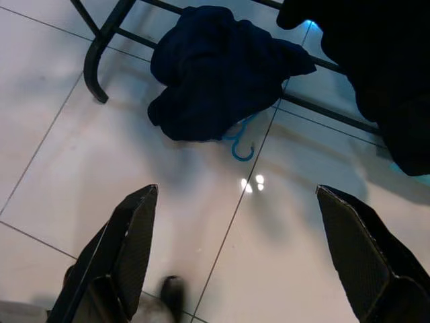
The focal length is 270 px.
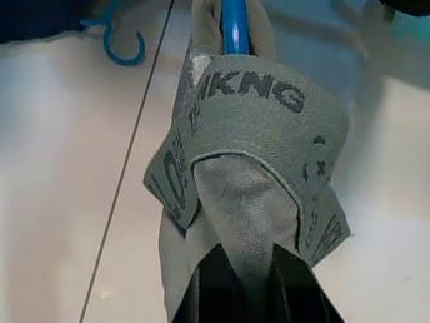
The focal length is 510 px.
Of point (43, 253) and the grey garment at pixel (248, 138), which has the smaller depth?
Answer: The grey garment at pixel (248, 138).
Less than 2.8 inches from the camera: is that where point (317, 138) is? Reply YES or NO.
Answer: NO.
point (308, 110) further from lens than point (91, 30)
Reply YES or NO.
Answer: NO.
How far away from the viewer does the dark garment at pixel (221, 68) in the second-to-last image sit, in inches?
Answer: 25.5 inches.
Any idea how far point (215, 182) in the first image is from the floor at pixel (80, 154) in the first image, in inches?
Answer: 15.0 inches.
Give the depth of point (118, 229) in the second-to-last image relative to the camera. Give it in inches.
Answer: 3.1 inches.
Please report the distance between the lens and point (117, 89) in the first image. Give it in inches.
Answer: 31.6 inches.
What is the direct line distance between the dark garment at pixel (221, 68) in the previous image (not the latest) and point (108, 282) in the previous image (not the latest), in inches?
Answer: 24.8 inches.
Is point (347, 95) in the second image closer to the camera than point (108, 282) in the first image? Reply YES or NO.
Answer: NO.
